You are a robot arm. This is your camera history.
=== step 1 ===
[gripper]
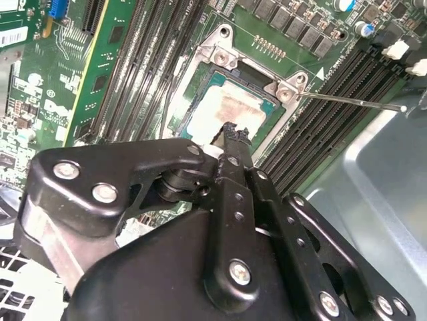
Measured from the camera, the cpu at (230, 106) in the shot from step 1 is 170 millimeters away.
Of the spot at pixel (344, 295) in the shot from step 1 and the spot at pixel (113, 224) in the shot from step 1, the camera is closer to the spot at pixel (113, 224) in the shot from step 1.
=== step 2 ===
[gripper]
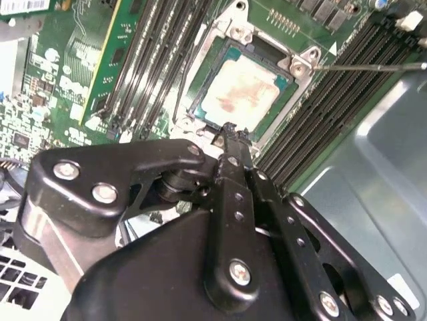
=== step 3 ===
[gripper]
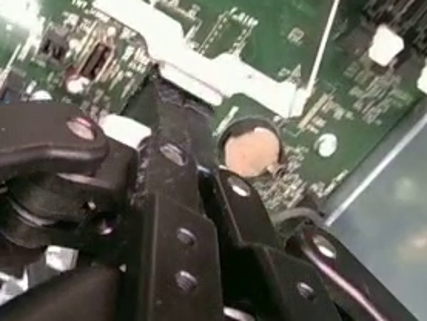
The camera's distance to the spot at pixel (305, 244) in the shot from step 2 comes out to 85 millimeters.
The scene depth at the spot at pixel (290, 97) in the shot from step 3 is 211 millimeters.
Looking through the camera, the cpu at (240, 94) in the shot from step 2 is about 177 millimeters away.
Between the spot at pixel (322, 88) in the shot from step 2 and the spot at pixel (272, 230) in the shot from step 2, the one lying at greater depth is the spot at pixel (322, 88) in the shot from step 2.
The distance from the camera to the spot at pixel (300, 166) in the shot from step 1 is 203 millimeters.
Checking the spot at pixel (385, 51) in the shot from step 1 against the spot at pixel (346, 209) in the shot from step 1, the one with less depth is the spot at pixel (385, 51) in the shot from step 1.
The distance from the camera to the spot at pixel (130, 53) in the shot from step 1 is 157 millimeters.
